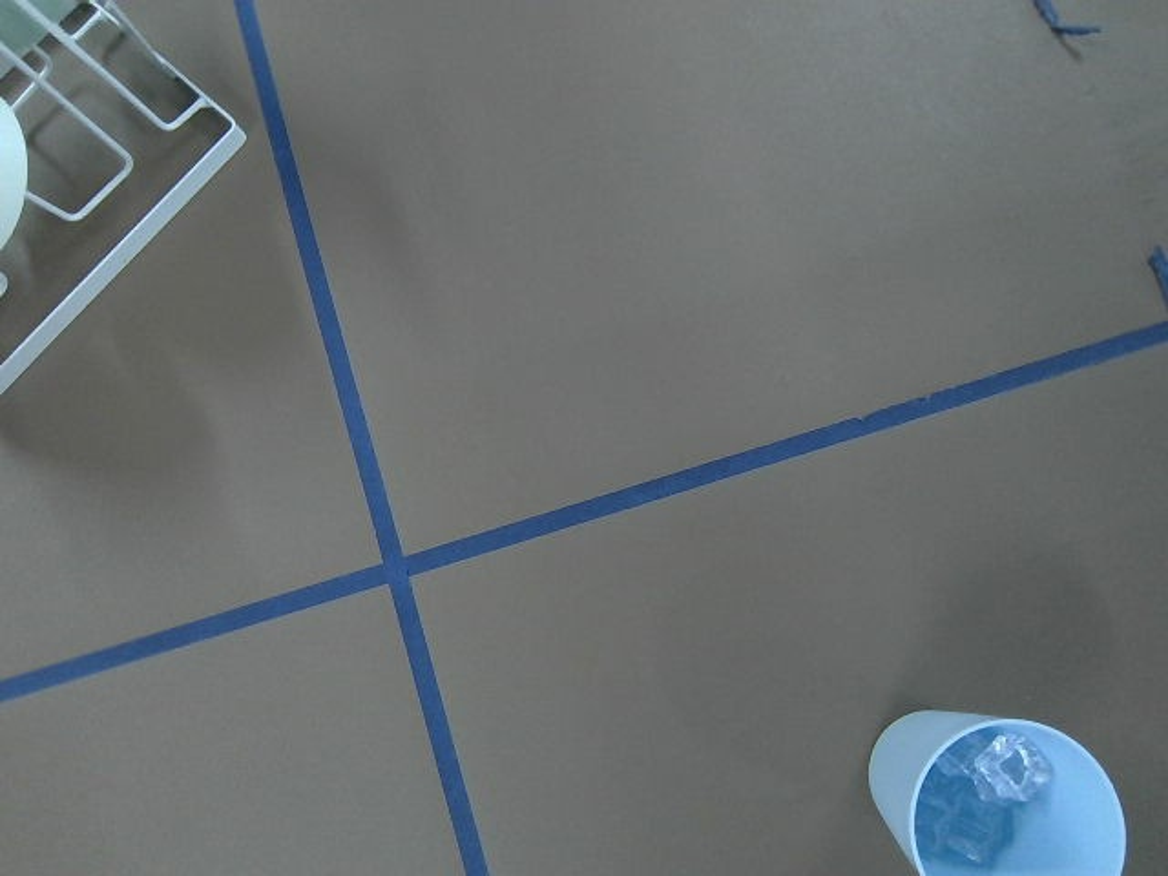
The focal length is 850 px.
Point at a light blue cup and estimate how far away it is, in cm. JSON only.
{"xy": [1068, 834], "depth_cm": 32.4}
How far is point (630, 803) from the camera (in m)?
0.384
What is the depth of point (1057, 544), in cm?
39.6
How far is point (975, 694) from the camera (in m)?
0.387
